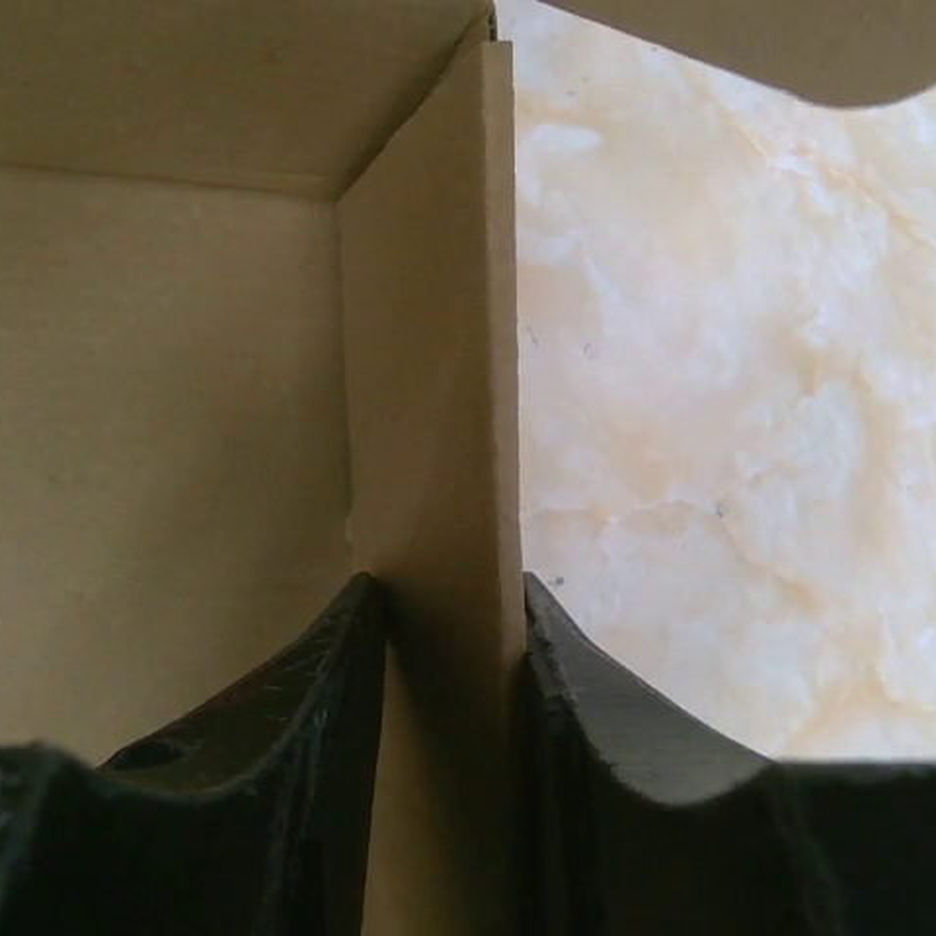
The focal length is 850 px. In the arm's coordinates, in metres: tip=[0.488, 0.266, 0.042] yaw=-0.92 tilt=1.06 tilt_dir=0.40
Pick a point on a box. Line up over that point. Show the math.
Box: pixel (82, 244)
Where the gripper would land: (408, 590)
Offset right in the image ≈ -0.063 m
Offset up in the image ≈ 0.058 m
Image right, in the arm's axes = (cos(yaw), sin(yaw)) = (cos(-0.92), sin(-0.92)) = (0.606, -0.796)
Image up, in the arm's axes = (-sin(yaw), cos(yaw)) = (0.796, 0.606)
Move = offset right * image right + offset up * image up = -0.063 * (0.606, -0.796) + 0.058 * (0.796, 0.606) = (0.008, 0.085) m
Goal = tip + move = (0.488, 0.266) + (0.008, 0.085) = (0.496, 0.351) m
Distance to move = sqrt(0.008^2 + 0.085^2) = 0.085 m
Lined up before moving (within 0.02 m)? 0.085 >= 0.02, so no
